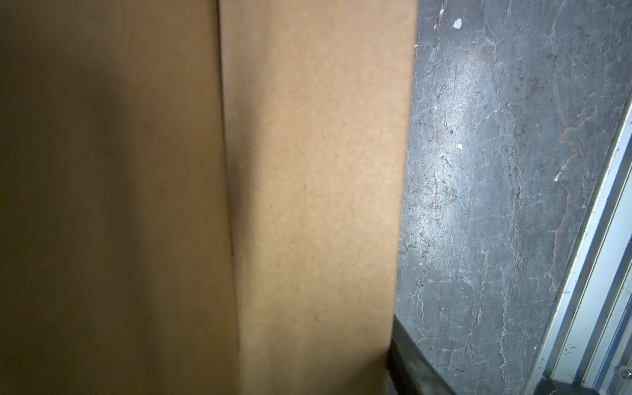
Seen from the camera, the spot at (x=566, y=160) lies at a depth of 20.1 cm.
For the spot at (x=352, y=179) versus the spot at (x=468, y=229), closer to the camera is the spot at (x=352, y=179).
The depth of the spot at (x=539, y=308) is 22.5 cm.
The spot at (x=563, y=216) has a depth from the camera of 20.9 cm.
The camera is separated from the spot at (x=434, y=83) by 20.1 cm.
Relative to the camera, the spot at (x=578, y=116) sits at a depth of 19.5 cm.
